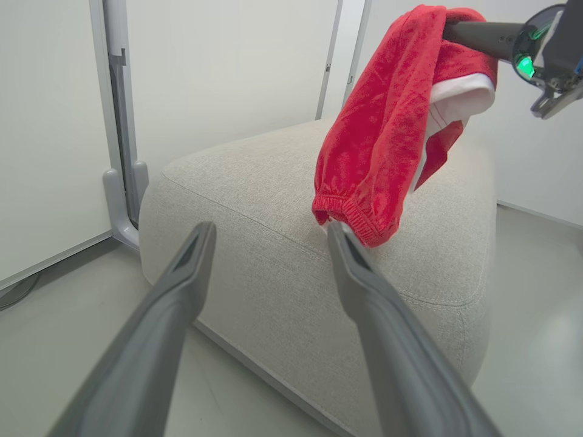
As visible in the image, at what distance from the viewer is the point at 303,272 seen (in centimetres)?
35.6

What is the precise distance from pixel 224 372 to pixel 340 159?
0.47 m

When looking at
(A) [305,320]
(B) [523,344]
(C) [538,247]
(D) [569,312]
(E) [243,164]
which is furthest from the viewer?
(C) [538,247]

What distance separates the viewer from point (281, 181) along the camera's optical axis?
1.491 ft

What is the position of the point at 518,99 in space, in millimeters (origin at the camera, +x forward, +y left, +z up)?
(1184, -926, 485)

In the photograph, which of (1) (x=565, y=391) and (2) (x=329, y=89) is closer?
(1) (x=565, y=391)

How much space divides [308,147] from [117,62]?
0.45 metres

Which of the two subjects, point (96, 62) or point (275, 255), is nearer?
point (275, 255)

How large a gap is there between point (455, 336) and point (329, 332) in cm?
13.0

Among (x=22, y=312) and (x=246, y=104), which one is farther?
(x=246, y=104)

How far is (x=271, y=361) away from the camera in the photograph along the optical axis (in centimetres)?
43.0

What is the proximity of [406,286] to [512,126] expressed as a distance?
1306 mm

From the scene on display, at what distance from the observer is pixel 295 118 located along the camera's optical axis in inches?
55.05

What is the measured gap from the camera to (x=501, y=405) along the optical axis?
59.1 centimetres

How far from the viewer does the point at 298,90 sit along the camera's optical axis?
131.6cm

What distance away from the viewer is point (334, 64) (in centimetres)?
148.3

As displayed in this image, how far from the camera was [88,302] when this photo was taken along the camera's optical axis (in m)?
0.64

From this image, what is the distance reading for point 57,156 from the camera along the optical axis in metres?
0.57

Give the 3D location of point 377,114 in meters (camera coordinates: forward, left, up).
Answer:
(0.260, -0.076, 0.092)

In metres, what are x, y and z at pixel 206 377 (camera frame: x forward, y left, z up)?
(0.542, 0.156, -0.294)

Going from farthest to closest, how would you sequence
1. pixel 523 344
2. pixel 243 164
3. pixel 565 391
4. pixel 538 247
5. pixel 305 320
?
pixel 538 247
pixel 523 344
pixel 565 391
pixel 243 164
pixel 305 320

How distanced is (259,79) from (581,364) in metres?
1.25

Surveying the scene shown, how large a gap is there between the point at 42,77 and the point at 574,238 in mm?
1909
